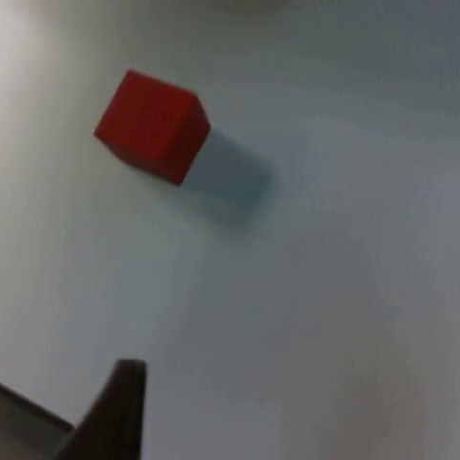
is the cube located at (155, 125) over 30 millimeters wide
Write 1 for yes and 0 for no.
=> 1
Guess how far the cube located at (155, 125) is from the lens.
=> 13.4 inches
